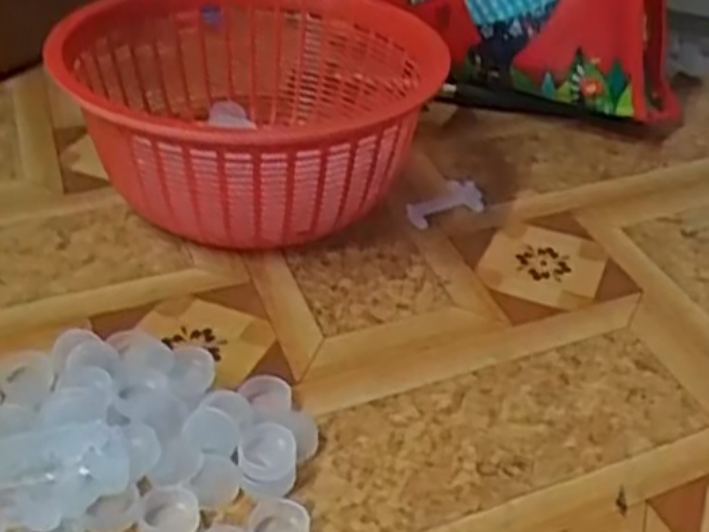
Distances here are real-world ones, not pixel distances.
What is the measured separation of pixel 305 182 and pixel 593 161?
252 mm

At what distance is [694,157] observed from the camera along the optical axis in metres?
0.621

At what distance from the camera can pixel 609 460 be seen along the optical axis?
365mm

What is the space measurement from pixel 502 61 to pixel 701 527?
38.3 centimetres

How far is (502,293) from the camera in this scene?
1.544 ft

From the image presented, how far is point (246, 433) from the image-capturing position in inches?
13.79

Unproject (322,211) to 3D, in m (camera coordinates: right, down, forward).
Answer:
(-0.015, -0.026, 0.463)

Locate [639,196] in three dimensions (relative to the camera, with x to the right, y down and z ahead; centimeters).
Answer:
(16.9, -4.1, 56.6)

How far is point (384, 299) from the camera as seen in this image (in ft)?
1.491

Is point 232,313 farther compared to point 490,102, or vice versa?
point 490,102

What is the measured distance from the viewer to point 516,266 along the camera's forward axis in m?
0.489

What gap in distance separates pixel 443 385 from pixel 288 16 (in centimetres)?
28.1

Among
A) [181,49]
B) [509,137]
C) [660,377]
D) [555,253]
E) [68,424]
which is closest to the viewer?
[68,424]

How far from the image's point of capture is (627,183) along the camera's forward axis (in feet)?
1.924

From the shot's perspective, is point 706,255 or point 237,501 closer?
point 237,501

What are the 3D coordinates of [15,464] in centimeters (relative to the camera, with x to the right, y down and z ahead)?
(-11.7, 6.9, 33.6)

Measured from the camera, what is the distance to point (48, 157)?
545 mm

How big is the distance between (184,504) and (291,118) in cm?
31.4

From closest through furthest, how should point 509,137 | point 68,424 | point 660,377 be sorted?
point 68,424
point 660,377
point 509,137

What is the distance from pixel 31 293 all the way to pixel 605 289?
10.76 inches

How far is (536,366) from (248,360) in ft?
0.409

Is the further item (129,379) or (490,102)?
(490,102)

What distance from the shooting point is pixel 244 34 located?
579 millimetres
